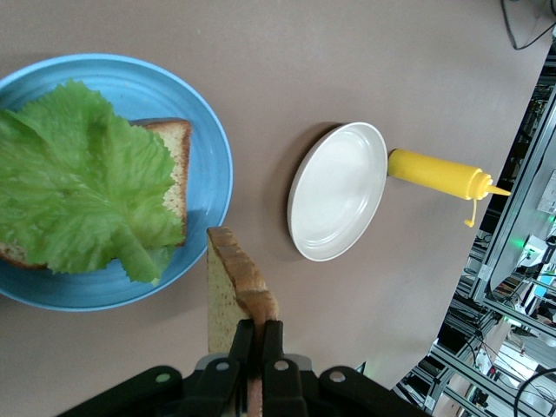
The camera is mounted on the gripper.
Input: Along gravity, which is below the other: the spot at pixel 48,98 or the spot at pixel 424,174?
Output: spot at pixel 48,98
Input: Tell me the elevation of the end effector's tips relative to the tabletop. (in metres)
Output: 0.19
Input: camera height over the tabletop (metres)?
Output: 0.28
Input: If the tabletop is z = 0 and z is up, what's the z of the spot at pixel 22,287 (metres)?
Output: 0.02
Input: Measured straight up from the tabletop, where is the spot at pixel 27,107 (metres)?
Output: 0.03
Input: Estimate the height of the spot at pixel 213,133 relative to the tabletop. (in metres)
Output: 0.02
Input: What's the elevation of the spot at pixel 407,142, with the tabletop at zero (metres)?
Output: 0.00
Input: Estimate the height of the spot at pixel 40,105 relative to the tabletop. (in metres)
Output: 0.03
